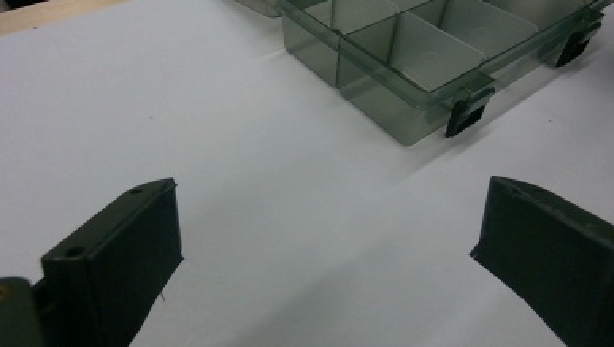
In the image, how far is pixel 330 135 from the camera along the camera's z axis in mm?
207

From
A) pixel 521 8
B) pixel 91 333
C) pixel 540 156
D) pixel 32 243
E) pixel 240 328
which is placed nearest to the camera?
pixel 91 333

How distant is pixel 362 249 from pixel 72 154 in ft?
0.558

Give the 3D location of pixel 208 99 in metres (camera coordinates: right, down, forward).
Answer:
(-0.065, -0.049, 0.226)

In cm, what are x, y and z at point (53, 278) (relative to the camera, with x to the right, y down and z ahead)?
(-4.3, 1.8, 5.8)

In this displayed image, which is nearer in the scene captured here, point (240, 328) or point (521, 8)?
point (240, 328)

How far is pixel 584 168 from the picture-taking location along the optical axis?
0.634 ft

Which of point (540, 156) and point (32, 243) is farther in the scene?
point (540, 156)

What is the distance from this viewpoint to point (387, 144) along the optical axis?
0.203m

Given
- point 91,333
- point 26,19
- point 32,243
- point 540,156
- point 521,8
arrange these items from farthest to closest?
1. point 26,19
2. point 521,8
3. point 540,156
4. point 32,243
5. point 91,333

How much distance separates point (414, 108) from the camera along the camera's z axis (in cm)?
17.2

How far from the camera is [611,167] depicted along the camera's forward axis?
0.194 metres

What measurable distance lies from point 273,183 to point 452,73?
0.396 ft

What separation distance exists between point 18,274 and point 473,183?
22.4 centimetres

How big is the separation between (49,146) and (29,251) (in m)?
0.069

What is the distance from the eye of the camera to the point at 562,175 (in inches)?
7.50

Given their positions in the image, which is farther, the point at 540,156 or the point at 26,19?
the point at 26,19

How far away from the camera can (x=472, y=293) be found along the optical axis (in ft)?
0.491

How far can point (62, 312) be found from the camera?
0.197 feet

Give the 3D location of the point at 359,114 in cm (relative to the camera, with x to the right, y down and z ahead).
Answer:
(3.3, -3.7, 21.8)

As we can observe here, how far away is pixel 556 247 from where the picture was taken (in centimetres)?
7.4

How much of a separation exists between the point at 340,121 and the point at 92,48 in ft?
0.662

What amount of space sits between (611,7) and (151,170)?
407mm
